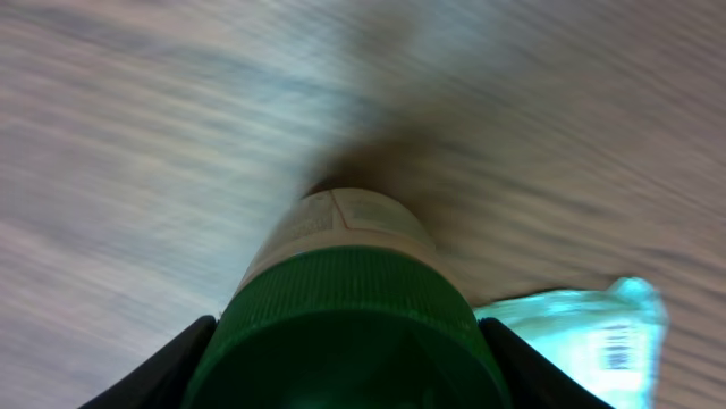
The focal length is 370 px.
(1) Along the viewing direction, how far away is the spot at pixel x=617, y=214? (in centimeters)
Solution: 15.7 cm
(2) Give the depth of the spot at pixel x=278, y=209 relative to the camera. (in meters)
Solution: 0.161 m
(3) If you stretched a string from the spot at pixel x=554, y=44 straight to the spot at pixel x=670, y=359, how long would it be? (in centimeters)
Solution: 16.7 cm
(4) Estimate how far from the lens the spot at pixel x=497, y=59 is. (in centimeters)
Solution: 13.7 cm
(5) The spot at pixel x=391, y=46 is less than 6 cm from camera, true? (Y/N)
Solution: N
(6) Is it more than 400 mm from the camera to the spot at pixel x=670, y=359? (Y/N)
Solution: N
